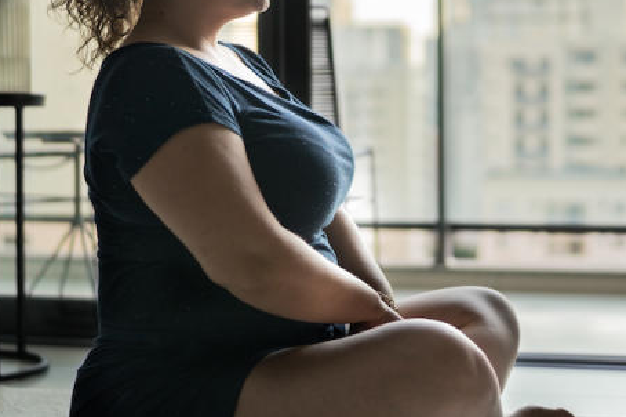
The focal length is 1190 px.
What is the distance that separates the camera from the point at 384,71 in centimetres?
426

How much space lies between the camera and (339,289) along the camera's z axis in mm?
1480

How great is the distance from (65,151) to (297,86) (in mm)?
652

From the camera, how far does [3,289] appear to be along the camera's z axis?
313 cm

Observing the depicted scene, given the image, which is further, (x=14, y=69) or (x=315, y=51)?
(x=315, y=51)

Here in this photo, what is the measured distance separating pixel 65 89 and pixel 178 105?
166cm

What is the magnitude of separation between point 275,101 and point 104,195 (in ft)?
0.89

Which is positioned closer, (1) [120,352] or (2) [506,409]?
(1) [120,352]

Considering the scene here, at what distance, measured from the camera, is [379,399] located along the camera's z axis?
1453mm

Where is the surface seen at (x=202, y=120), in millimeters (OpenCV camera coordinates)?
(-132, -104, 1406)

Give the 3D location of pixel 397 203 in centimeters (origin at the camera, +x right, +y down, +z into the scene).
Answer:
(30, -2, 425)

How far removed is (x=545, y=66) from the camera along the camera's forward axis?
4.23 meters

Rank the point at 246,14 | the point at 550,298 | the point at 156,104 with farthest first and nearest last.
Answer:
1. the point at 550,298
2. the point at 246,14
3. the point at 156,104

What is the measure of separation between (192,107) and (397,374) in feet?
1.34

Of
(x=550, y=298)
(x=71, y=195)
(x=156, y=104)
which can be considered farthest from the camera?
(x=550, y=298)

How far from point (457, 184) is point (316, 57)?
70 cm

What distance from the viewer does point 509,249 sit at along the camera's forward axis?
4.17m

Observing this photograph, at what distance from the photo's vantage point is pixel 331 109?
399 cm

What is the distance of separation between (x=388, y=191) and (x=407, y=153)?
0.15m

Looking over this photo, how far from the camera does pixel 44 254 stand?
321 centimetres

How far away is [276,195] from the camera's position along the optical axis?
1.55 m

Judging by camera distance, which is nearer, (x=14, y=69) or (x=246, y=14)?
(x=246, y=14)

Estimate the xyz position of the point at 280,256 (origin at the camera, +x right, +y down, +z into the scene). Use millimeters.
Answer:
(-38, 56, 1404)
